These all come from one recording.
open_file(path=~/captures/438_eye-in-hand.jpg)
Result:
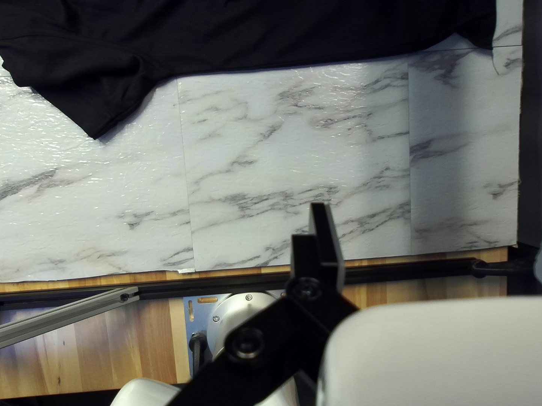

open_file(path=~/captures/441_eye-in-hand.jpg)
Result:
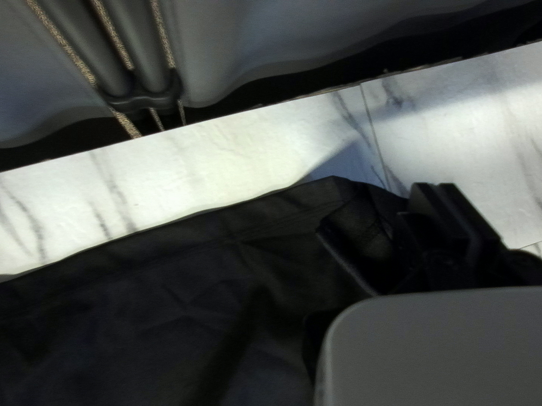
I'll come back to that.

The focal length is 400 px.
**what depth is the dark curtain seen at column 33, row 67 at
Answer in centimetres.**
21.9

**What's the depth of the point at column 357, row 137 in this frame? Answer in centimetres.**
29.0

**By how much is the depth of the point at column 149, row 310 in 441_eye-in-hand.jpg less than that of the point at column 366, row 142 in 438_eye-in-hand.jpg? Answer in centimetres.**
27.7

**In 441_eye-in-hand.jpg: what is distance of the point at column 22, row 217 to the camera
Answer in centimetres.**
25.2

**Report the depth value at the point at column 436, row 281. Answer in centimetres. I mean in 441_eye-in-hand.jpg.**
10.1

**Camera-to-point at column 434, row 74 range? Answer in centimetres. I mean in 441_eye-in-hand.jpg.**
30.2

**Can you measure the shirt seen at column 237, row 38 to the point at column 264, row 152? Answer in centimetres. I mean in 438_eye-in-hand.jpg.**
14.8

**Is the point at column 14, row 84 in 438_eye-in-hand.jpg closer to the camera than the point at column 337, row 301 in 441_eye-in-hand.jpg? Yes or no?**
no

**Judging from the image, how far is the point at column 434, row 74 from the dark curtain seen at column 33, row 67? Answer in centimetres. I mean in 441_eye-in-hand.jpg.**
26.9

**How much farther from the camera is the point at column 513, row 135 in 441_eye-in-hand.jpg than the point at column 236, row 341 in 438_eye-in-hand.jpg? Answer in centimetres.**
22.1

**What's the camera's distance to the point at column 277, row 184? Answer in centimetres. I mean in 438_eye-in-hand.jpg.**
54.2

